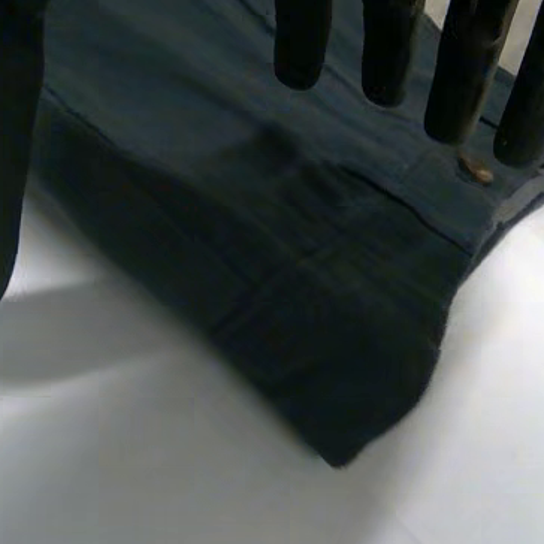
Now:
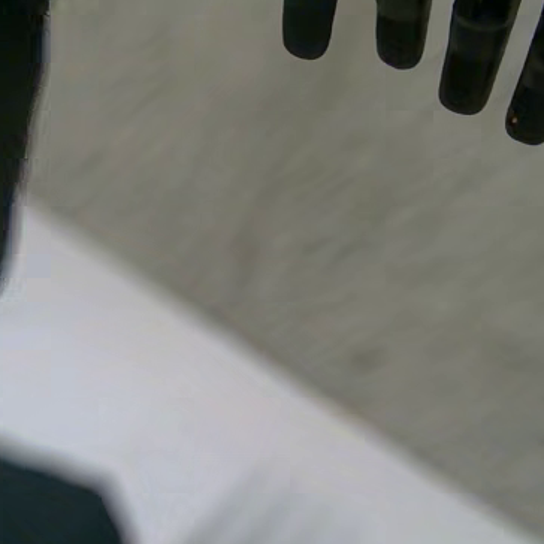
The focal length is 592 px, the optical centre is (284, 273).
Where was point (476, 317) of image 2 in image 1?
out of view
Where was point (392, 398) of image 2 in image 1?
out of view
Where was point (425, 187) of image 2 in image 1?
out of view
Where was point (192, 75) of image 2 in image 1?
out of view
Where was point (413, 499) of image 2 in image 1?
out of view
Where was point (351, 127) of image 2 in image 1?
out of view
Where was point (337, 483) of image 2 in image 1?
out of view
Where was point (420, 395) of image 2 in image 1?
out of view
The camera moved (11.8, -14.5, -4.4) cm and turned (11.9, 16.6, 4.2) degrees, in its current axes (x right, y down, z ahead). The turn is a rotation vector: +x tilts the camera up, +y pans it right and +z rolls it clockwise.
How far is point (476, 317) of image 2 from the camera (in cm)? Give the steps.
In image 1: out of view, so can't triangulate
Depth ≈ 60.3 cm
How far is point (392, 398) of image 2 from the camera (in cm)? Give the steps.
In image 1: out of view, so can't triangulate
Depth ≈ 64.4 cm
